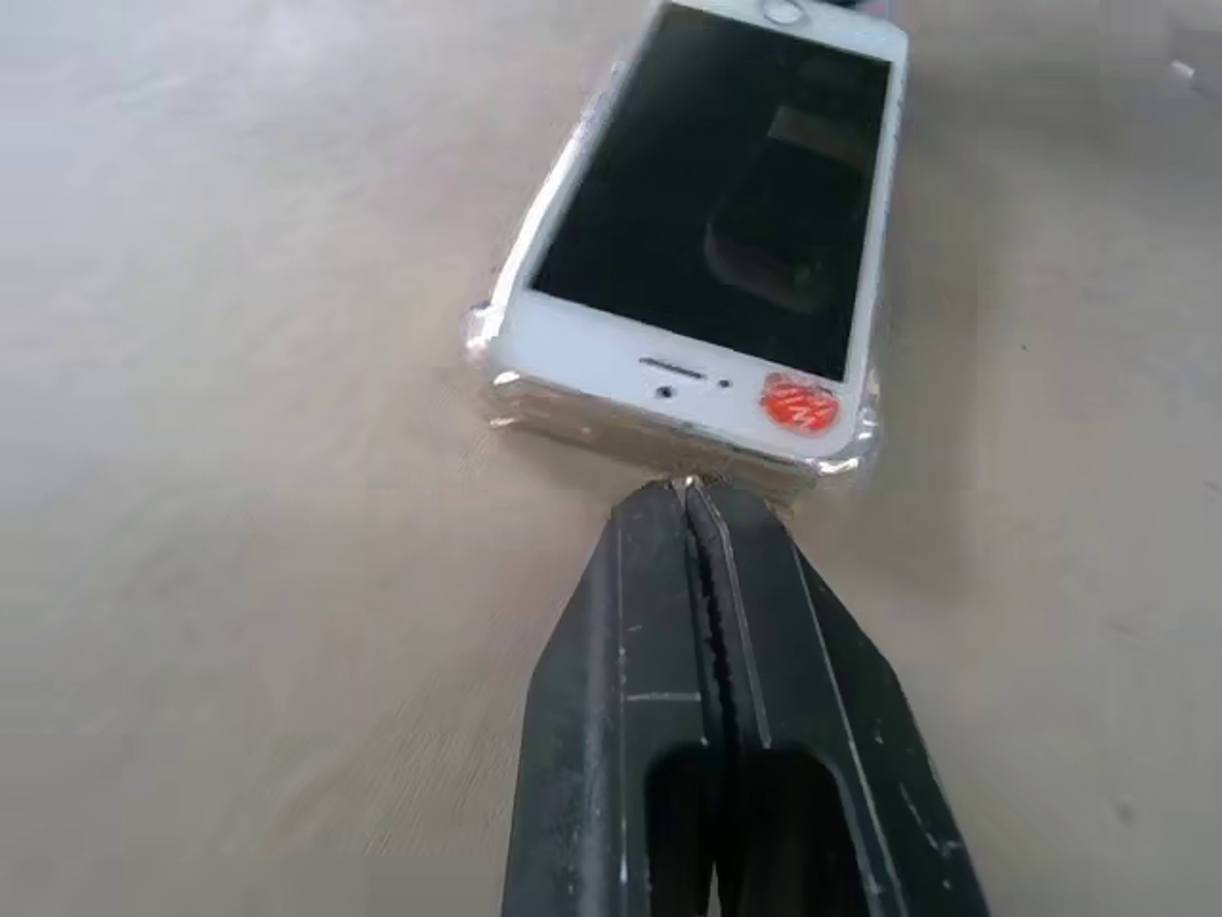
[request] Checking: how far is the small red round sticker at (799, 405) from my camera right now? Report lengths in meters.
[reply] Approx. 0.111 meters.
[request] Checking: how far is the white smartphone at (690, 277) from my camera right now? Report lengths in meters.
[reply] Approx. 0.122 meters.
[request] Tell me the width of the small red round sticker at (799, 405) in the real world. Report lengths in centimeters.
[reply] Approx. 1.1 centimeters.
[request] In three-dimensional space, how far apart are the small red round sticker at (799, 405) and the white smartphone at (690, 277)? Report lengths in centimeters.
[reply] Approx. 2.9 centimeters.
